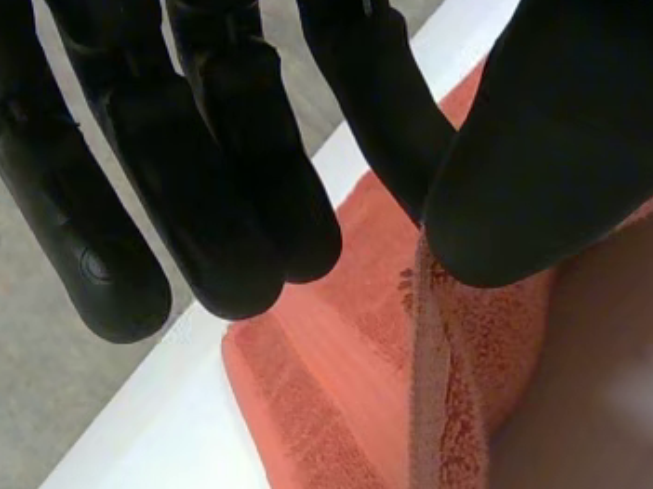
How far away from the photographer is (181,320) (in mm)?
663

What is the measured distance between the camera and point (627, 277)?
0.771 ft

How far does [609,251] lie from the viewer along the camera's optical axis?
0.825 ft

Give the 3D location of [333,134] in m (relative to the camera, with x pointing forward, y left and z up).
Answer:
(0.726, -0.007, 0.105)

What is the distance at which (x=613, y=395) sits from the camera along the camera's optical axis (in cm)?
20.4

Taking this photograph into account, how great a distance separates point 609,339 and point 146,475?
31.8 centimetres

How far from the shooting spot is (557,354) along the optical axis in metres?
0.232

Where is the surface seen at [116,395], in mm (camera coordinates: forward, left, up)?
(669, 197, -141)

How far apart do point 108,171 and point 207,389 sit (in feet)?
0.913

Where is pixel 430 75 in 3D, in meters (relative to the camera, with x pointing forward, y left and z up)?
(0.590, -0.081, 0.131)

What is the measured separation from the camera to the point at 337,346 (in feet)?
1.109

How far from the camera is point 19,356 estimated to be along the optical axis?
2.098 ft

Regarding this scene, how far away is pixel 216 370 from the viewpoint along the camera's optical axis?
48.1cm

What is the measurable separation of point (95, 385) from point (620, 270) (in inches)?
21.22

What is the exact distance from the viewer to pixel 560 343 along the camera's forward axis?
0.234m
